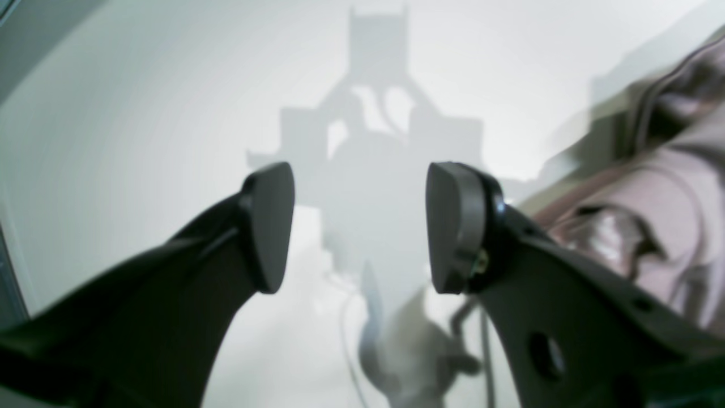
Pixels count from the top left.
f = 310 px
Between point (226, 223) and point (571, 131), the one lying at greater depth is point (571, 131).
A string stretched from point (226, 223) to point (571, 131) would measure 17 cm.
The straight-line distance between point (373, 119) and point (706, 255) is 18 cm.
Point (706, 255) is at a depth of 14 cm.
